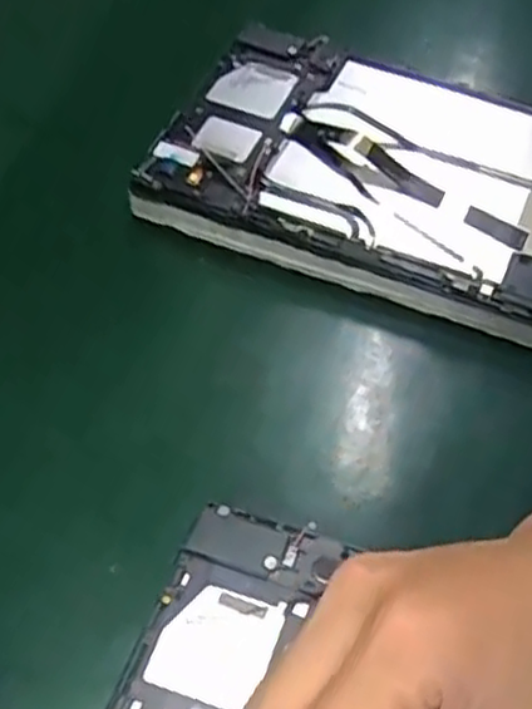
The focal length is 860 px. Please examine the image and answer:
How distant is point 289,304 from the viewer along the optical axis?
470mm

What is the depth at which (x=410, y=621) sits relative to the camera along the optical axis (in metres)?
0.198

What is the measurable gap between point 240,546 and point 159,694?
0.206ft

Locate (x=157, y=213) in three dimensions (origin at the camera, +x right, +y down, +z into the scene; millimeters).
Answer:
(-56, -73, 465)

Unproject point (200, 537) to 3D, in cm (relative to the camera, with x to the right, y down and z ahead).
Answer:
(-2.6, 7.3, 34.3)

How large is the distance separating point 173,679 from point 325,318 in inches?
8.46

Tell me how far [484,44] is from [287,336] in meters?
0.673

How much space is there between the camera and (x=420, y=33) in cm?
106.1

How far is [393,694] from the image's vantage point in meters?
0.193

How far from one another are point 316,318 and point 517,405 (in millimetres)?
118

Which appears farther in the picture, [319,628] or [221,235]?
[221,235]

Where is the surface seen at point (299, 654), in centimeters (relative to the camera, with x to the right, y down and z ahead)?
(0.9, 7.7, 21.6)

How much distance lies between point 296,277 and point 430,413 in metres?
0.106

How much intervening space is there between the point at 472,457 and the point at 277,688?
209 mm

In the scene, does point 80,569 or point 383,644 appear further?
point 80,569

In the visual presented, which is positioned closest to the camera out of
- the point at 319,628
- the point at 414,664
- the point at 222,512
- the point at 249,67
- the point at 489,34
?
the point at 414,664

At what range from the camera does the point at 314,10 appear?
1116 mm

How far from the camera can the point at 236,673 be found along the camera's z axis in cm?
31.6

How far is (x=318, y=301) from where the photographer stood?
46.2cm

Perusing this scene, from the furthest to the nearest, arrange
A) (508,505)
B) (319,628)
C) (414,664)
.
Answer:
(508,505)
(319,628)
(414,664)

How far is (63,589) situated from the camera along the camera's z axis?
36.3 centimetres

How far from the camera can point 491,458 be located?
39.6cm

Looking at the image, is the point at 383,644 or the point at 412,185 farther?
the point at 412,185
